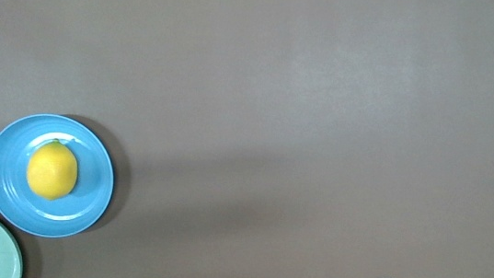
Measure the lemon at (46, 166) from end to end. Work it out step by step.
Physical span ~ 7.4 cm
Endpoints: (33, 153), (70, 190)
Apparent span = sqrt((70 - 33)**2 + (190 - 153)**2) = 52 px
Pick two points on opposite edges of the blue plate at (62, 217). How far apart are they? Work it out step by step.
Physical span ~ 19.6 cm
Endpoints: (57, 115), (57, 237)
Apparent span = 237 - 115 = 122 px
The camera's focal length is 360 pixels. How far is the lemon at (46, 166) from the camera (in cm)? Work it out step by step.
Distance = focal length * physical span / apparent span = 360 * 7.4 / 52 = 51.2 cm
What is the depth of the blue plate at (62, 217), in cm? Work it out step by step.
Distance = focal length * physical span / apparent span = 360 * 19.6 / 122 = 57.8 cm
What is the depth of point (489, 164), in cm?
59.3
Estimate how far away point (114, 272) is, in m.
0.599
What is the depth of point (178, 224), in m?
0.593
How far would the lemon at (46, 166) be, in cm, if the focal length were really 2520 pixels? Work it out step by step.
Distance = focal length * physical span / apparent span = 2520 * 7.4 / 52 = 358.6 cm
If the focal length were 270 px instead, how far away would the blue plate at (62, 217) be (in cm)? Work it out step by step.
Distance = focal length * physical span / apparent span = 270 * 19.6 / 122 = 43.4 cm
